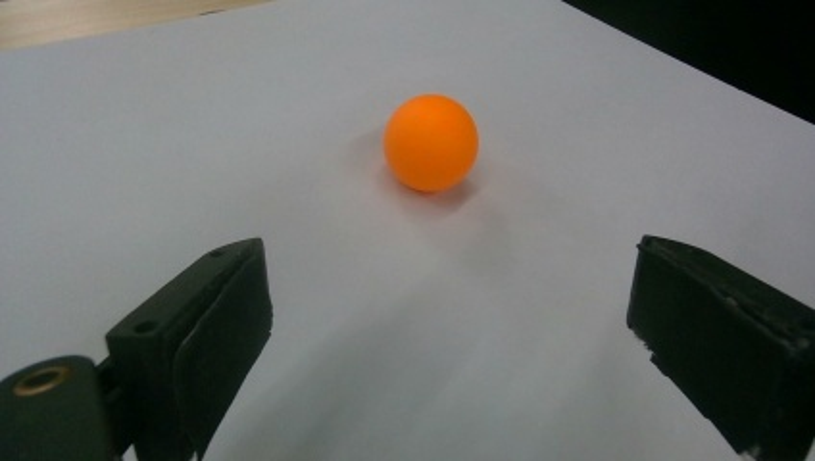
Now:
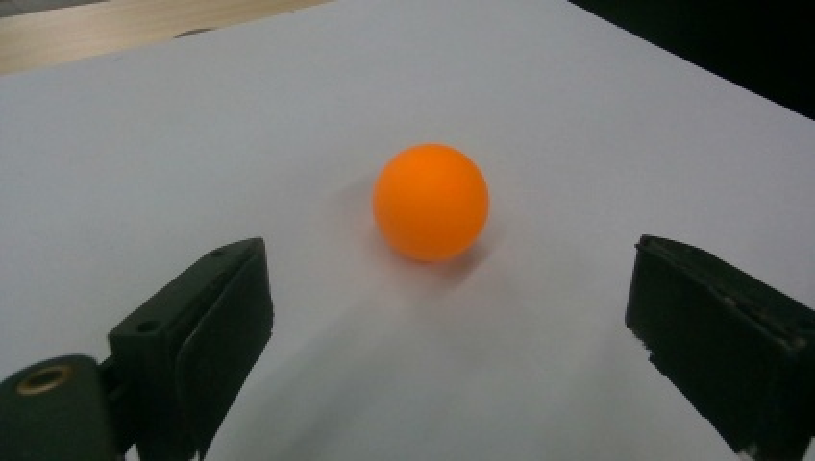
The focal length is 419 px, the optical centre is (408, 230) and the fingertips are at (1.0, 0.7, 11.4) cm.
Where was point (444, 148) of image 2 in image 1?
[442, 98]
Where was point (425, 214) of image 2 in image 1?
[428, 148]
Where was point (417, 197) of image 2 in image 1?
[420, 135]
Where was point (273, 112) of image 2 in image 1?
[286, 80]
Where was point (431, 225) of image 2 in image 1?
[432, 158]
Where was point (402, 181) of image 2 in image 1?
[407, 126]
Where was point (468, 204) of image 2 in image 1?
[462, 144]
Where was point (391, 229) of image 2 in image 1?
[398, 165]
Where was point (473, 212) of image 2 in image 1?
[467, 150]
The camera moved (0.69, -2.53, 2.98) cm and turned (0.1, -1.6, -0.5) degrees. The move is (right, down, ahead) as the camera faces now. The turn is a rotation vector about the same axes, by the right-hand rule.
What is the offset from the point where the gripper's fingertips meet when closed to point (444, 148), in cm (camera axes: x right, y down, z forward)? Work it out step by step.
Match in image 1: (442, 98)
Lens distortion: small
Without the rotation = (442, 98) rotated by (-0.1, 1.6, 0.5) degrees = (455, 99)
Parallax in y = 99 − 148 = -49 px
Pixels from centre = 99 − 230 = -131 px
Depth = (focal length × move down − pixels from centre × move ahead) / parallax = (419 × (-2.53) − (-131) × 2.98) / (-49) = (-1060.07 − (-390.38)) / (-49) = -669.69 / (-49) = 13.7 cm
Right of the camera = (x − centre x) × depth / focal length = (444 − 408) × 13.7 / 419 = 1.2 cm
Down from the camera = (y − centre y) × depth / focal length = (148 − 230) × 13.7 / 419 = -2.7 cm
From the fingertips = (right, down, depth) − fingertips = (1.2, -2.7, 13.7) − (1.0, 0.7, 11.4) = (0.2, -3.4, 2.3) cm
Between the fingers? no
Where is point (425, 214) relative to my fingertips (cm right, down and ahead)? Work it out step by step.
Match in image 1: (428, 148)
Lens distortion: small
Without the rotation = (428, 148) rotated by (-0.1, 1.6, 0.5) degrees = (440, 149)
Parallax in y = 149 − 214 = -65 px
Pixels from centre = 149 − 230 = -81 px
Depth = (focal length × move down − pixels from centre × move ahead) / parallax = (419 × (-2.53) − (-81) × 2.98) / (-65) = (-1060.07 − (-241.38)) / (-65) = -818.69 / (-65) = 12.6 cm
Right of the camera = (x − centre x) × depth / focal length = (425 − 408) × 12.6 / 419 = 0.5 cm
Down from the camera = (y − centre y) × depth / focal length = (214 − 230) × 12.6 / 419 = -0.5 cm
From the fingertips = (right, down, depth) − fingertips = (0.5, -0.5, 12.6) − (1.0, 0.7, 11.4) = (-0.5, -1.2, 1.2) cm
Between the fingers? no
